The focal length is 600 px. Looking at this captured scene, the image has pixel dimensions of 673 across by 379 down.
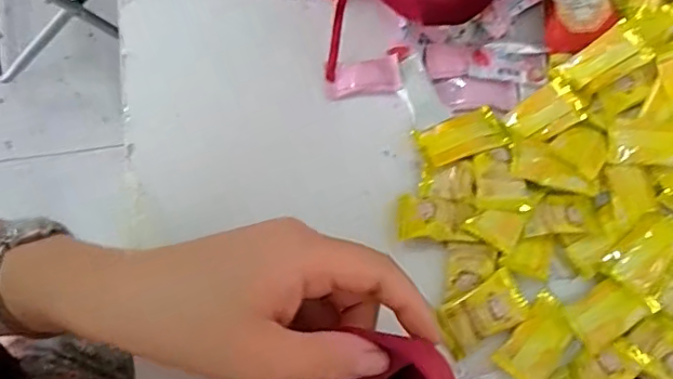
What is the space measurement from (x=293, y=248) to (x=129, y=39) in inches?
10.47

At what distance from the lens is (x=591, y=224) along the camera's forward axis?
0.38 meters

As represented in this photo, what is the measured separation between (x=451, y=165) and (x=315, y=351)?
0.20 m

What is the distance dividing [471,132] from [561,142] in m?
0.06

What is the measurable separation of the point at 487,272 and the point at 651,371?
0.11 metres

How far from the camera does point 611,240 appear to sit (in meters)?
0.39

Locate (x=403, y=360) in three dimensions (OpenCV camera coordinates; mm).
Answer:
(27, 69, 243)

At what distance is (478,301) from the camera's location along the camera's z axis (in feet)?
1.21

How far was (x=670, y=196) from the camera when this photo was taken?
0.40 meters

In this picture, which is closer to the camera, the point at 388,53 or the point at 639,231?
the point at 639,231

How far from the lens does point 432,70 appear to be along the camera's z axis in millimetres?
424

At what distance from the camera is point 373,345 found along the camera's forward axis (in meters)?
0.24

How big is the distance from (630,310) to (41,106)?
1.22 m

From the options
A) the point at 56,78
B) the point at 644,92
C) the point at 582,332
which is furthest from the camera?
the point at 56,78

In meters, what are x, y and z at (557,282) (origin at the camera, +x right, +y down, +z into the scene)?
(0.142, 0.060, 0.388)

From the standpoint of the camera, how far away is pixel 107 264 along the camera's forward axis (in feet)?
0.87

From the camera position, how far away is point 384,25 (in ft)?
1.40

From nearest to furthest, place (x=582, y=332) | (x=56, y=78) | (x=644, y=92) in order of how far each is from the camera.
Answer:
1. (x=582, y=332)
2. (x=644, y=92)
3. (x=56, y=78)

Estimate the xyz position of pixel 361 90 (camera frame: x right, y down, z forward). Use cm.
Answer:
(1.8, -6.9, 42.0)

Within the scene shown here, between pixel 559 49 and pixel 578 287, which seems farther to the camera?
pixel 559 49

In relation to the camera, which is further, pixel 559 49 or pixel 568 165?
pixel 559 49

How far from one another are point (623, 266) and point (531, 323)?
68 mm

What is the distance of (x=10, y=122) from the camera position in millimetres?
1263
